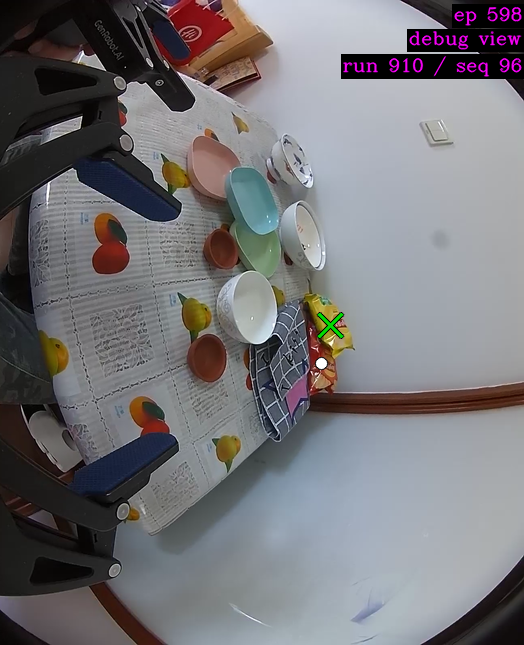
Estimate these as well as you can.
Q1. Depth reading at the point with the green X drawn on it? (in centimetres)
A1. The distance between the lens and the point with the green X drawn on it is 62.6 cm.

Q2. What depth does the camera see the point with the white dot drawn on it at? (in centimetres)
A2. The camera is separated from the point with the white dot drawn on it by 62.8 cm.

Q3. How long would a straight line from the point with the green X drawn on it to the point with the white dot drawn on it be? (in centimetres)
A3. Taking depth into account, the point with the green X drawn on it and the point with the white dot drawn on it are 10.4 cm apart.

